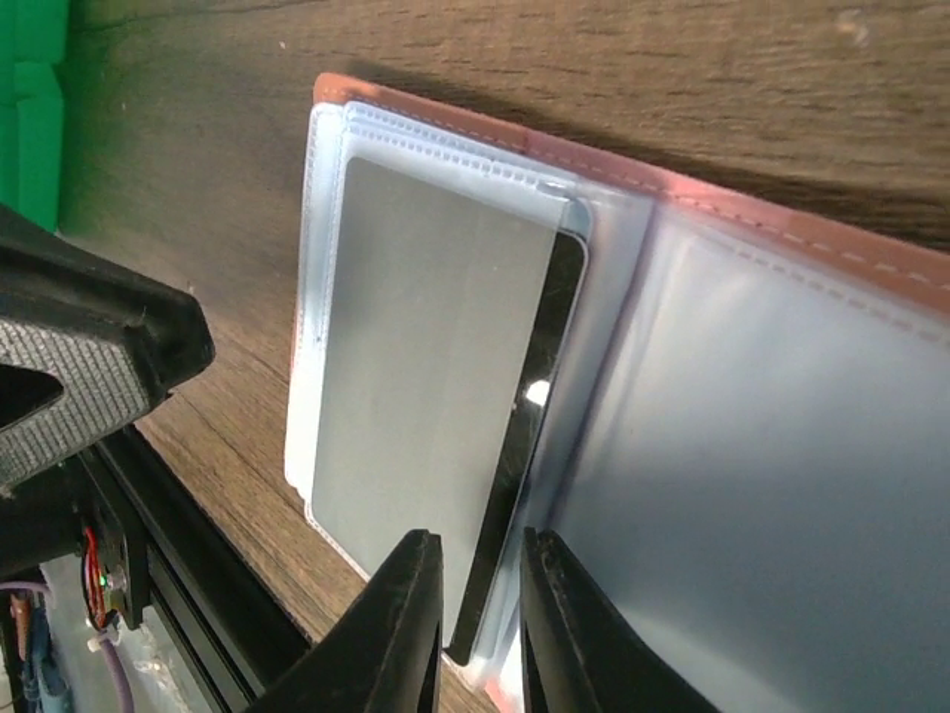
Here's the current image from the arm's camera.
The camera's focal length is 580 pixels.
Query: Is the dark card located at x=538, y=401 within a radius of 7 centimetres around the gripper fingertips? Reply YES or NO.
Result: YES
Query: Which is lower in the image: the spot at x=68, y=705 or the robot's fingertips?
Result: the spot at x=68, y=705
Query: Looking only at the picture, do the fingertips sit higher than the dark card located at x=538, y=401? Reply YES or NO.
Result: NO
